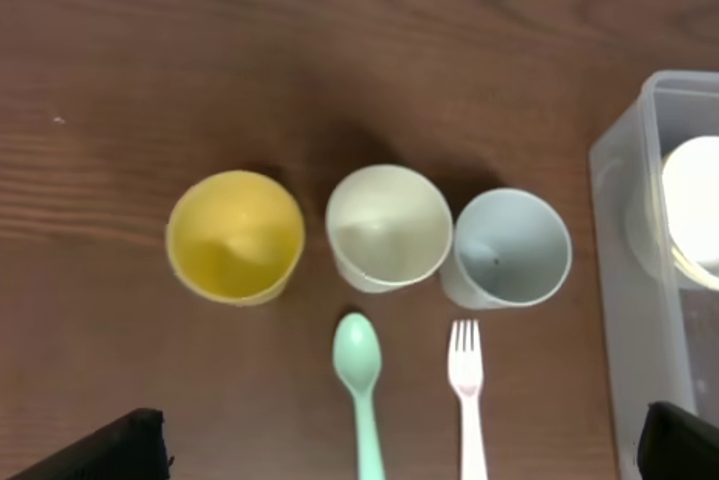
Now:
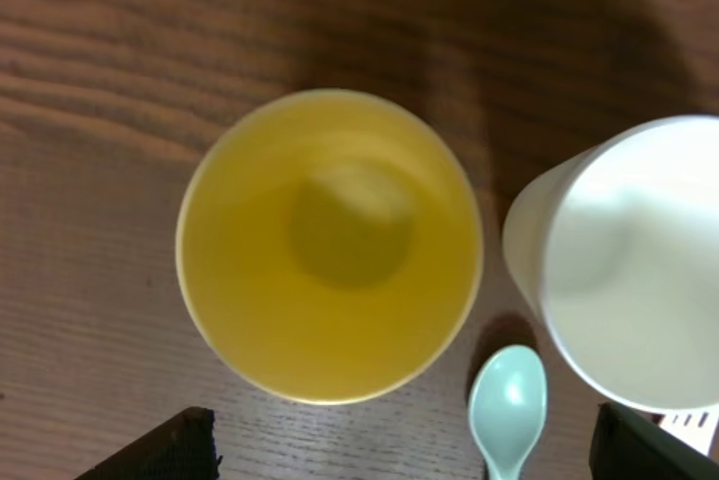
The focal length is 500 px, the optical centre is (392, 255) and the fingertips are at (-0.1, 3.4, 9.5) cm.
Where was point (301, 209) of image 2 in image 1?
[221, 259]
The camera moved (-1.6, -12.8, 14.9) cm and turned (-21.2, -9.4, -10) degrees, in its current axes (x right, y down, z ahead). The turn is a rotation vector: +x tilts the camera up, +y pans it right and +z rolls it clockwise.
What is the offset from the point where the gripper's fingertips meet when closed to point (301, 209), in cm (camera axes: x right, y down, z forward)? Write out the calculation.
Match in image 1: (221, 259)
Lens distortion: small
Corrected for the turn = (221, 259) rotated by (21.2, 9.4, 10) degrees = (318, 45)
Disparity in y = 45 - 209 = -164 px
Pixels from centre = 45 - 255 = -210 px
Depth = (focal length × move down - pixels from centre × move ahead) / disparity = (500 × (-12.8) - (-210) × 14.9) / (-164) = (-6400 - (-3129)) / (-164) = -3271 / (-164) = 19.9 cm
Right of the camera = (x - centre x) × depth / focal length = (301 - 392) × 19.9 / 500 = -3.6 cm
Down from the camera = (y - centre y) × depth / focal length = (209 - 255) × 19.9 / 500 = -1.8 cm
Offset = (right, down, depth) - fingertips = (-3.6, -1.8, 19.9) - (-0.1, 3.4, 9.5) = (-3.5, -5.2, 10.4) cm
Between the fingers? no
